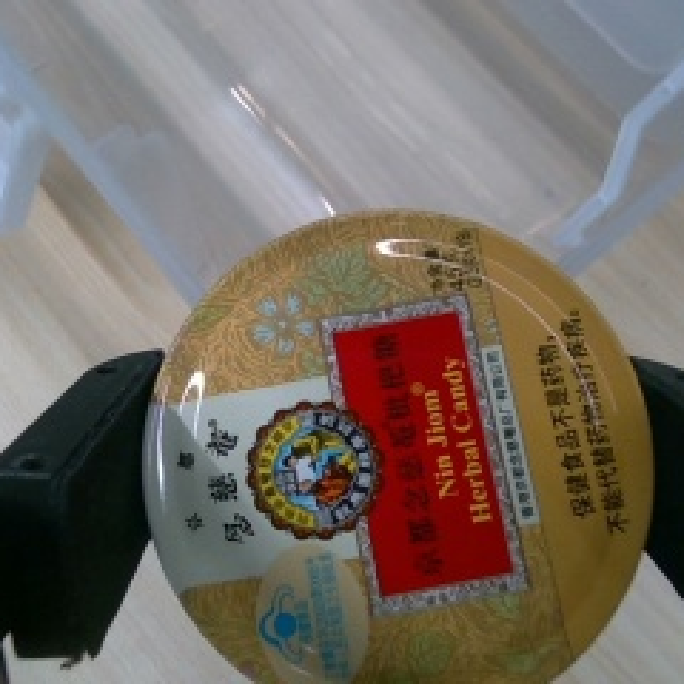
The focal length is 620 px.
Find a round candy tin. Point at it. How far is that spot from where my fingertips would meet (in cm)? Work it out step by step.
Where the fingertips would meet: pixel (372, 389), depth ≈ 11.2 cm
Round candy tin: pixel (397, 463), depth ≈ 7.9 cm
Forward = object depth - fingertip depth = 7.9 - 11.2 = -3.3 cm
Right of the fingertips ≈ 0.1 cm
Down from the fingertips ≈ 0.7 cm
Straight-line distance = √(forward² + right² + down²) = √((-3.3)² + 0.1² + 0.7²) = 3.4 cm
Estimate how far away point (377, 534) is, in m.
0.078
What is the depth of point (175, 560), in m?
0.079
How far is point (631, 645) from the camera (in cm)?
22.4
